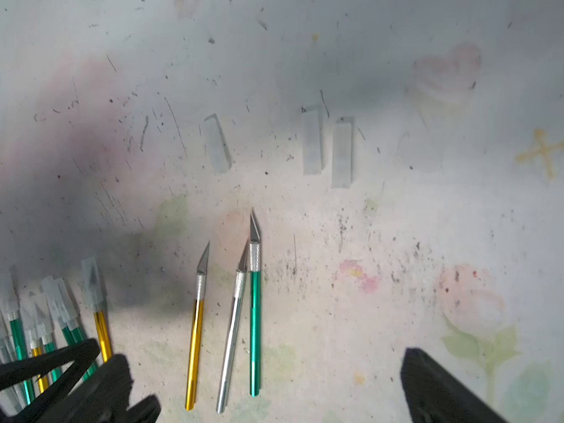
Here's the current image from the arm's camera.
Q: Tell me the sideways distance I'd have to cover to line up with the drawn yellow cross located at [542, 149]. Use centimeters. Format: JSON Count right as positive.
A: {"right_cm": 16.3}
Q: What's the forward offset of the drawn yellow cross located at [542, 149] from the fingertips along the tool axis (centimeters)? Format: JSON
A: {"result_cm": 9.8}
